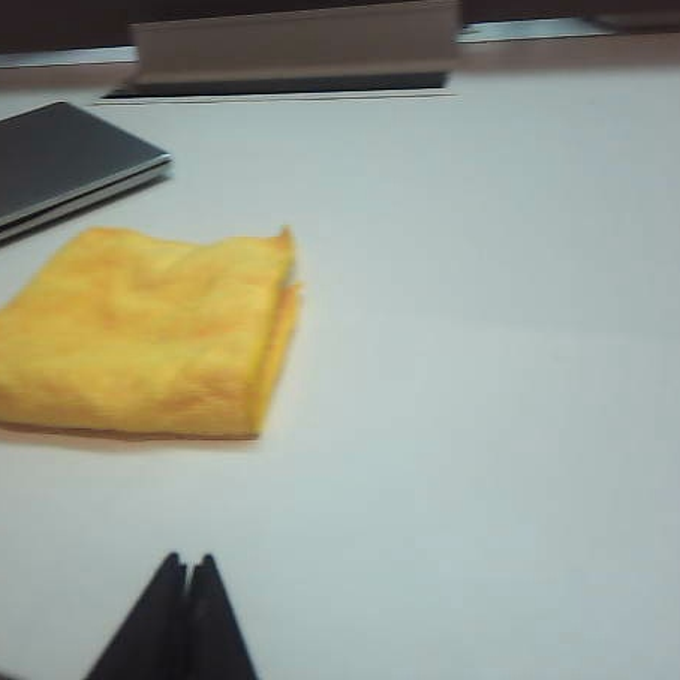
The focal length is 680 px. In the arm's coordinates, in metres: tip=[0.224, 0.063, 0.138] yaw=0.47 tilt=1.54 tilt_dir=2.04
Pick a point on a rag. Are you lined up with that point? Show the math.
Rag: at (135, 334)
Spot straight below the gripper: below the picture
Error right in the picture ≈ -0.070 m
Error up in the picture ≈ 0.224 m
Picture right, in the arm's axes = (cos(yaw), sin(yaw)) = (cos(0.47), sin(0.47)) = (0.892, 0.453)
Picture up, in the arm's axes = (-sin(yaw), cos(yaw)) = (-0.453, 0.892)
Move = error right × picture right + error up × picture up = -0.070 × (0.892, 0.453) + 0.224 × (-0.453, 0.892) = (-0.164, 0.168) m
Goal = tip + move = (0.224, 0.063) + (-0.164, 0.168) = (0.060, 0.231) m
Length of the move = √((-0.164)² + 0.168²) = 0.235 m
Lined up (within 0.02 m)? 0.235 ≥ 0.02, so no
